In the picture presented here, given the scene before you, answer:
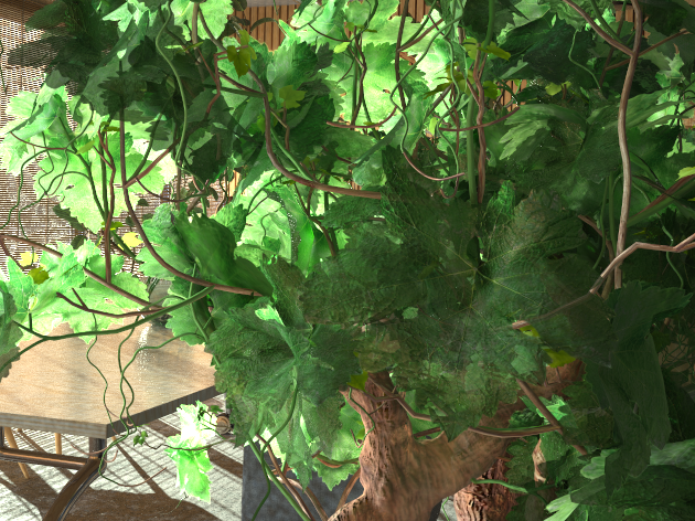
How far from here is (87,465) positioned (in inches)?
132

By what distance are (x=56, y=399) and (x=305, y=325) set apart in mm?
2544

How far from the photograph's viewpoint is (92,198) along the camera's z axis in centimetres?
83

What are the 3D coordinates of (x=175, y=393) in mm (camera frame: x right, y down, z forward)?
(-527, 408, 3009)

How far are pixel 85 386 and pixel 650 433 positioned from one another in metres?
2.87

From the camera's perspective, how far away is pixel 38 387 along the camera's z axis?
303 centimetres

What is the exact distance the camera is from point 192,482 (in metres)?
1.39

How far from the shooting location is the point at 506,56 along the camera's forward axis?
53 cm

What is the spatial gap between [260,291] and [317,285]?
275mm

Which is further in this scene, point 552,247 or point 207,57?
point 207,57

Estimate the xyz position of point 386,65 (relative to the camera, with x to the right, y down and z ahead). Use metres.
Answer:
(0.04, -0.18, 0.91)

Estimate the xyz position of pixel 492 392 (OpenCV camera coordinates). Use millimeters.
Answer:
(52, 47, 359)

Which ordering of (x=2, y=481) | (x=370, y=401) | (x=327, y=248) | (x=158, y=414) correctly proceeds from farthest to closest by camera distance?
(x=2, y=481) → (x=158, y=414) → (x=327, y=248) → (x=370, y=401)

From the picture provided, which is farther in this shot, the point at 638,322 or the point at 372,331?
the point at 638,322

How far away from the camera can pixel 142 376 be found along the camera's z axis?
10.8ft

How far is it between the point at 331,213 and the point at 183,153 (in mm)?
115

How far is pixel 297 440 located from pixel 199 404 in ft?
3.30

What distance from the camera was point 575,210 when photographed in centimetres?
37

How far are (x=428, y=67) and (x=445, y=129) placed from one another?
578 mm

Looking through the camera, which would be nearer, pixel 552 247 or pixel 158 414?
pixel 552 247

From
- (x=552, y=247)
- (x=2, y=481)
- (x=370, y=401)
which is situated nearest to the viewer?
(x=552, y=247)

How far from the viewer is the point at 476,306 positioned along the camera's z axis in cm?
38

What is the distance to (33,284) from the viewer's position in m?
0.60
